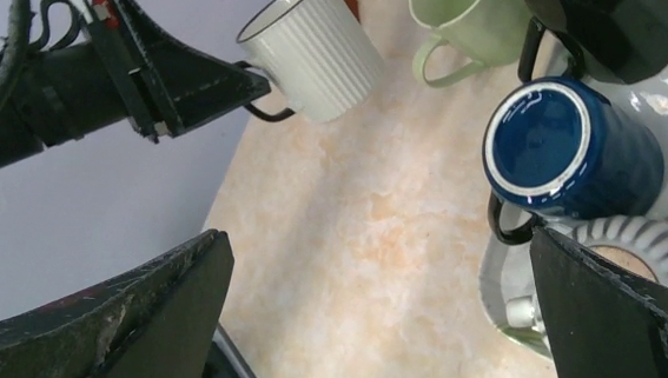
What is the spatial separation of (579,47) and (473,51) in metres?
0.11

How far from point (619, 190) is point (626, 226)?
3.6 centimetres

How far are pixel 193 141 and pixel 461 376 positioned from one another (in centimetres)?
54.7

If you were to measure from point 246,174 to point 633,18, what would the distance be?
21.25 inches

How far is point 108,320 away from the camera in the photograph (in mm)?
90

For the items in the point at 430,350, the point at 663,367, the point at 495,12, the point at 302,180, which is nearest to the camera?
the point at 663,367

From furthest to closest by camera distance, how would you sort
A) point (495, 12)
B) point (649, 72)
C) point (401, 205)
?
1. point (401, 205)
2. point (495, 12)
3. point (649, 72)

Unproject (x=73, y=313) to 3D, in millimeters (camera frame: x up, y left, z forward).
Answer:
(-21, 43, 90)

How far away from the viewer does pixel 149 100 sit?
353 mm

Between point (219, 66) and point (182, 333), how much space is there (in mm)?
291

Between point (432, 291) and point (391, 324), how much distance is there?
0.05 meters

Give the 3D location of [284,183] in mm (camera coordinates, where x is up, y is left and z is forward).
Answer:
(8, 60, 648)

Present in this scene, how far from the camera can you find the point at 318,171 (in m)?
0.60

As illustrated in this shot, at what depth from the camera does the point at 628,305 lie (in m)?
0.09

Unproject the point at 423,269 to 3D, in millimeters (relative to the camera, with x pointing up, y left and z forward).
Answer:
(-71, -80, 449)

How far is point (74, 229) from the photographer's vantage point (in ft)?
2.47

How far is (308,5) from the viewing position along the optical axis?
14.53 inches

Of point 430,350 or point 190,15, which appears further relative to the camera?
point 190,15

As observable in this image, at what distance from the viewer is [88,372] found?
85 millimetres

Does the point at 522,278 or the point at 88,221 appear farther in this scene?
the point at 88,221

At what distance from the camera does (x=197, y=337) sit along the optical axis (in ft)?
0.42

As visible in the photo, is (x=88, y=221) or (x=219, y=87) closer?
(x=219, y=87)

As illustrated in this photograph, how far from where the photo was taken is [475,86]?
451 mm
